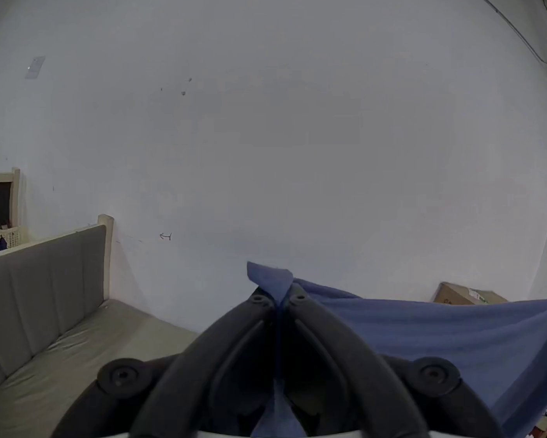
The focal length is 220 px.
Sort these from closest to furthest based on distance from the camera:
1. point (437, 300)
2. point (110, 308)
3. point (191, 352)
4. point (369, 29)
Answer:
point (191, 352)
point (369, 29)
point (110, 308)
point (437, 300)

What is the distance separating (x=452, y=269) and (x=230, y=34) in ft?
4.787

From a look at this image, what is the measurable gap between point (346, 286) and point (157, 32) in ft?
4.478

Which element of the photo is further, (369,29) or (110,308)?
(110,308)

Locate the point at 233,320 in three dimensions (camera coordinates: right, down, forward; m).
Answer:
(-0.015, 0.040, 0.081)

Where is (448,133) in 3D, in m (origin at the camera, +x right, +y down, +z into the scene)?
(0.785, -0.360, 0.733)

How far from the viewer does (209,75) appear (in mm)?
700

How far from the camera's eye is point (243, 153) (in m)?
0.752

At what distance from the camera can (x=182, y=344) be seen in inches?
30.17

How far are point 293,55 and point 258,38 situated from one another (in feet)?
0.532

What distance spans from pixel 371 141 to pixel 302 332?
82.7 cm

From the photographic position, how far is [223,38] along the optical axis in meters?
0.672

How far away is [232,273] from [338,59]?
36.61 inches

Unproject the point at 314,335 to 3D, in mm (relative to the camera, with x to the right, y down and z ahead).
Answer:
(14, 43, 73)

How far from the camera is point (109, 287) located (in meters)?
0.828

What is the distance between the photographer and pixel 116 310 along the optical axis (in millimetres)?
774

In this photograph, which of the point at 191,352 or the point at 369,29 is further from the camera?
the point at 369,29

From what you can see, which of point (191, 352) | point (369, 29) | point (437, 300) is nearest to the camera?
point (191, 352)

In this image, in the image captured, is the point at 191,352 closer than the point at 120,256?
Yes

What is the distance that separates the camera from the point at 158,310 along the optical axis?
85.6 centimetres

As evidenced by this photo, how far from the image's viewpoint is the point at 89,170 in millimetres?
757

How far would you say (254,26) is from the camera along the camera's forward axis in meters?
0.662

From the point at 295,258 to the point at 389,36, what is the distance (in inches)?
41.09
